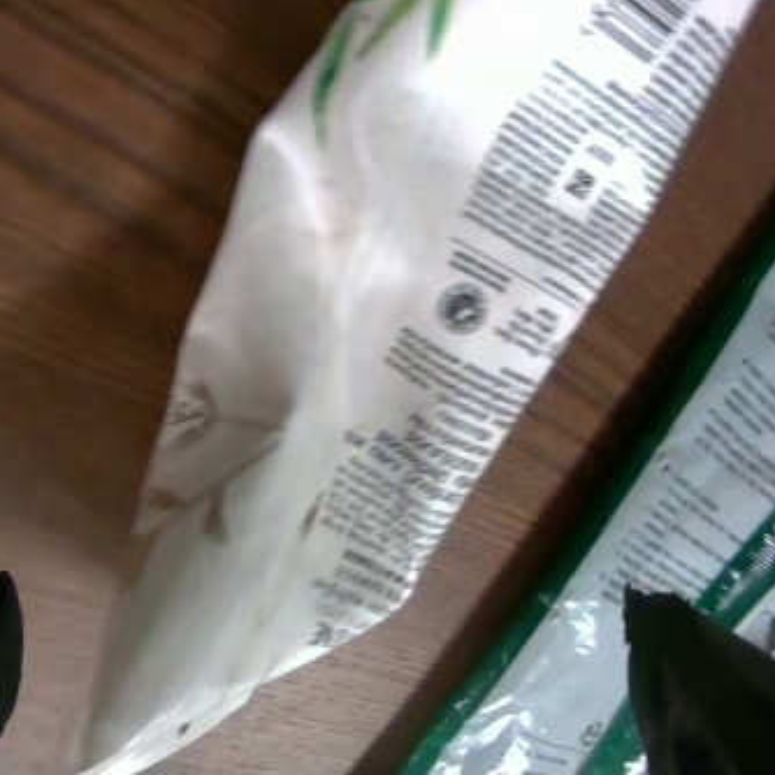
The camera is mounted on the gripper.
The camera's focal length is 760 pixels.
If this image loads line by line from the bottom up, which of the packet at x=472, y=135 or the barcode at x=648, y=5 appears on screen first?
the packet
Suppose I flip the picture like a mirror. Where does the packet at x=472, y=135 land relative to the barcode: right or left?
right
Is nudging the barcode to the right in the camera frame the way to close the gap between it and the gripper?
no
